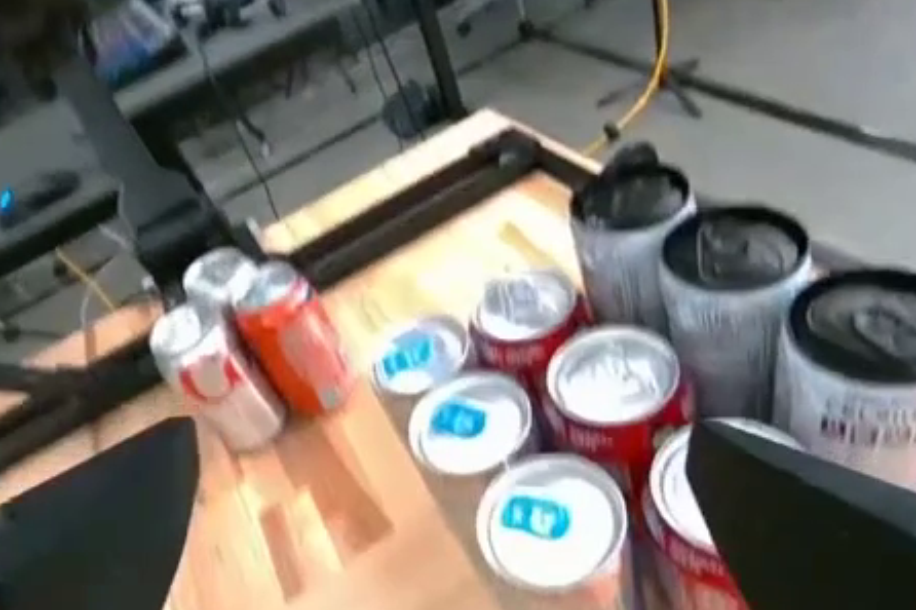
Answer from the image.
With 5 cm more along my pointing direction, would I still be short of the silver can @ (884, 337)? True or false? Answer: True.
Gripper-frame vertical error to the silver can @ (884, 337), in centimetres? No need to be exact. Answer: 2 cm down.
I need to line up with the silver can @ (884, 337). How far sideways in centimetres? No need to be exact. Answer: 15 cm right.
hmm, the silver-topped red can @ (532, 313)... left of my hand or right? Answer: Right.
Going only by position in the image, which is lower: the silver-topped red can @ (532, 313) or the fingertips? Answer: The fingertips.
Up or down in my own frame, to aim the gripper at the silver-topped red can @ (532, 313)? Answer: Down.
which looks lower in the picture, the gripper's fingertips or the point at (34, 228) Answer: The gripper's fingertips.
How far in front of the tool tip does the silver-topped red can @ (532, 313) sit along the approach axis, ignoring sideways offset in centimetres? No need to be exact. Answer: 21 cm.
